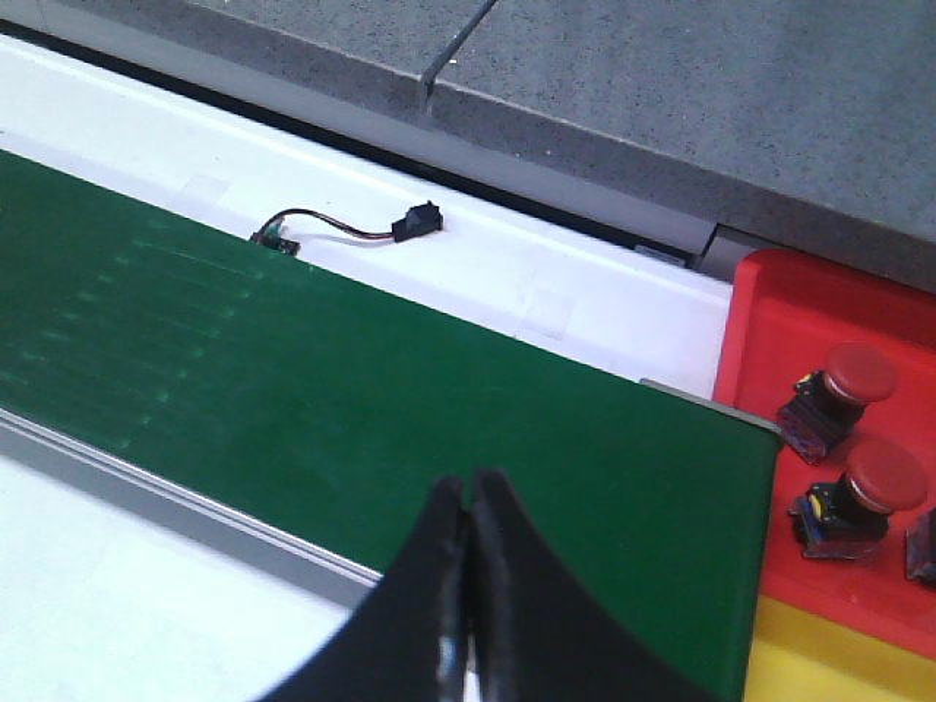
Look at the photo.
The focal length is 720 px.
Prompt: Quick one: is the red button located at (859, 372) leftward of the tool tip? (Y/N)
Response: N

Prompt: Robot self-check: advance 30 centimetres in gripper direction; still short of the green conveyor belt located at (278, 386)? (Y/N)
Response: N

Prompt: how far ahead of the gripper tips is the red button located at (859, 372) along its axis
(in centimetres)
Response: About 27.0 centimetres

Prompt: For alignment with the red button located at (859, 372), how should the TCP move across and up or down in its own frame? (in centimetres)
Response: Right: 21.2 centimetres / down: 8.8 centimetres

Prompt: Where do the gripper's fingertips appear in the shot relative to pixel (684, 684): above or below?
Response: Above

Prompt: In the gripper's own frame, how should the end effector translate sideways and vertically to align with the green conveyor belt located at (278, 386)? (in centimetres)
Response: Left: 9.9 centimetres / down: 8.4 centimetres

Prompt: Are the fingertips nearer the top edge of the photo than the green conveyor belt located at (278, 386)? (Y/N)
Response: N

